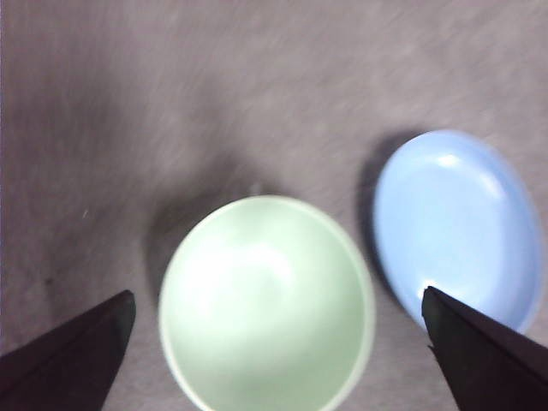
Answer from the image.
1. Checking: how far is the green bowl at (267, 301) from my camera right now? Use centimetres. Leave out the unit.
29.5
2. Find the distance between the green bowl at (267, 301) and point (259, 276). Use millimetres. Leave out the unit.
20
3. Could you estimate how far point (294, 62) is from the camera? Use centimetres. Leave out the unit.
35.7
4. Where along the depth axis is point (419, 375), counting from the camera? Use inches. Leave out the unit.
12.8
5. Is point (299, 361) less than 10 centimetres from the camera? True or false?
False.
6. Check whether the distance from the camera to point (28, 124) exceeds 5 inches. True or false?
True.
